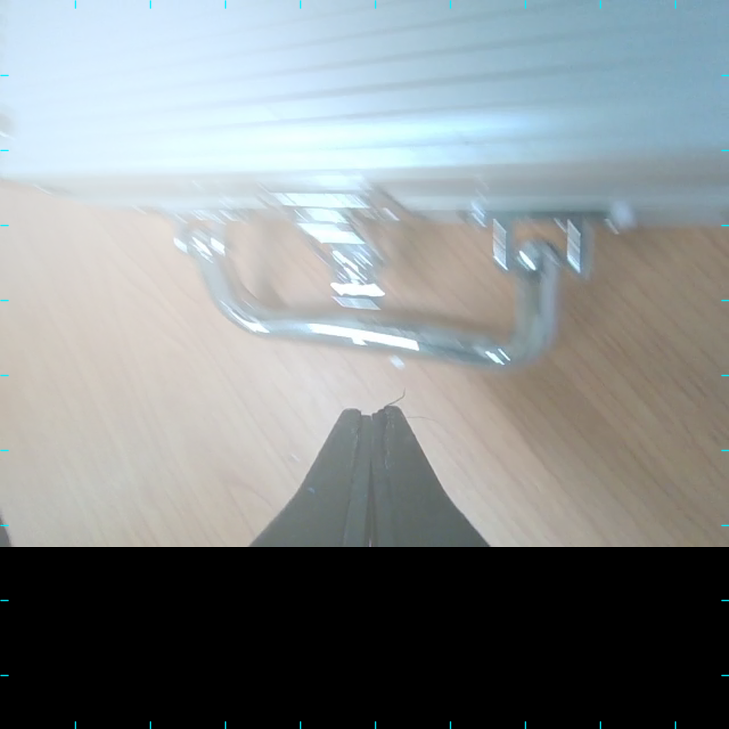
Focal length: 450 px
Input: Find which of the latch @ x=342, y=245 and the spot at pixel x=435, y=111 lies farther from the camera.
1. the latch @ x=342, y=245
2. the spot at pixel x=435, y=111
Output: 1
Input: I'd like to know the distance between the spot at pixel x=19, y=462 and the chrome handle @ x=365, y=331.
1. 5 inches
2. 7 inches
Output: 2
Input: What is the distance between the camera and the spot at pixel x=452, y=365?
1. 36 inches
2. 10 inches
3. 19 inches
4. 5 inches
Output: 4
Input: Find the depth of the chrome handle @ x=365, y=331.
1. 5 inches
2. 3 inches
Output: 1
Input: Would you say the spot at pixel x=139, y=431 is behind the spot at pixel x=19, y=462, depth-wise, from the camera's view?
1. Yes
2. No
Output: 2
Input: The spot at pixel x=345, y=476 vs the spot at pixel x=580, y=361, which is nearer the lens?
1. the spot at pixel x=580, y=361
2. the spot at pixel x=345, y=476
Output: 2
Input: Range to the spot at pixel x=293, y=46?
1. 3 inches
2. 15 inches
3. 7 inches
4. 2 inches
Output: 1
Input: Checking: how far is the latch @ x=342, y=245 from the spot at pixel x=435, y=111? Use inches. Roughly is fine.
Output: 2 inches
